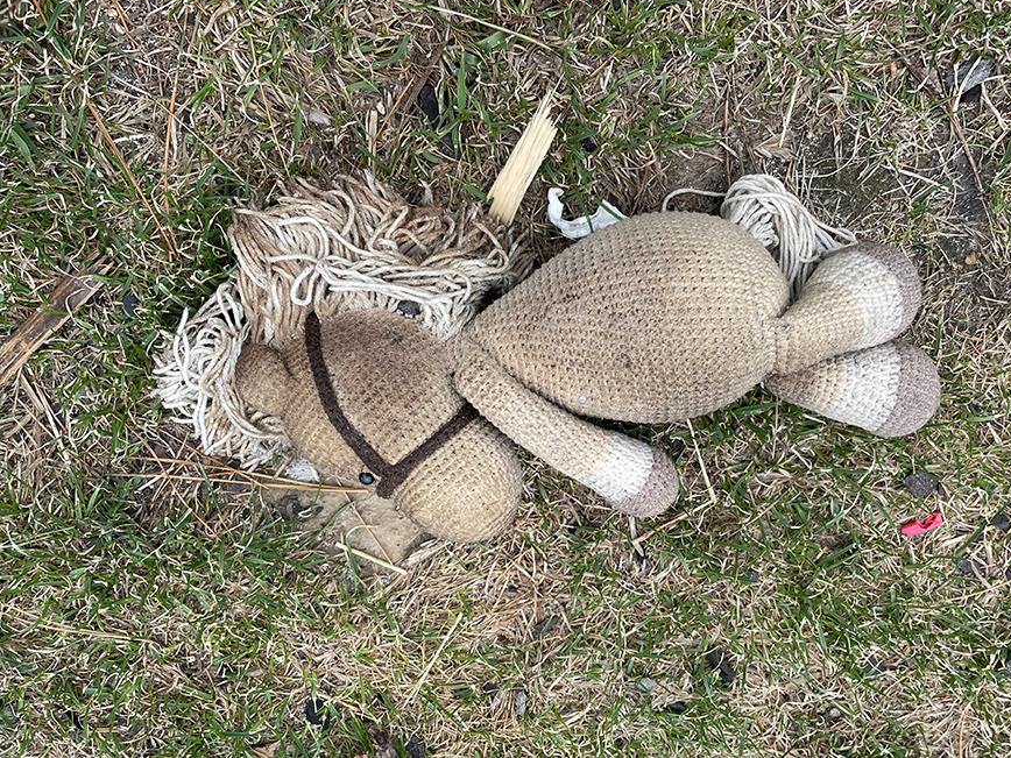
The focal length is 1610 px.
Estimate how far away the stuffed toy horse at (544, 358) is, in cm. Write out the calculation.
Edge pixels: (309, 464), (921, 283)
True size ≈ 30.8 cm
Size in pixels = sqrt((921 - 309)^2 + (464 - 283)^2) = 638 px
Distance from the camera = focal length * true size / size in pixels = 1610 * 30.8 / 638 = 77.7 cm
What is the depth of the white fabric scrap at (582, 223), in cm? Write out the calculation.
Edge pixels: (547, 196), (626, 217)
True size ≈ 4.3 cm
Size in pixels = sqrt((626 - 547)^2 + (217 - 196)^2) = 82 px
Distance from the camera = focal length * true size / size in pixels = 1610 * 4.3 / 82 = 84.4 cm
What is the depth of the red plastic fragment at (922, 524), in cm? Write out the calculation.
Edge pixels: (901, 533), (944, 517)
True size ≈ 2.5 cm
Size in pixels = sqrt((944 - 901)^2 + (533 - 517)^2) = 46 px
Distance from the camera = focal length * true size / size in pixels = 1610 * 2.5 / 46 = 87.5 cm
